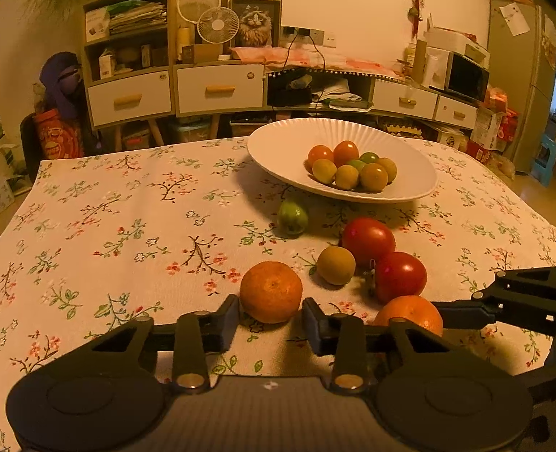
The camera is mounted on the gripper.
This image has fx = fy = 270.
distance camera to the white bowl located at <278, 153>: 29.3 cm
closer one (pixel <184, 121>, the small yellowish fruit located at <335, 265>): the small yellowish fruit located at <335, 265>
camera depth of pixel <436, 340>: 7.1 cm
estimated depth of pixel <397, 215>: 24.8 cm
pixel <144, 298> observed depth: 16.0 cm
nearest pick (pixel <153, 275>, pixel <41, 201>): pixel <153, 275>
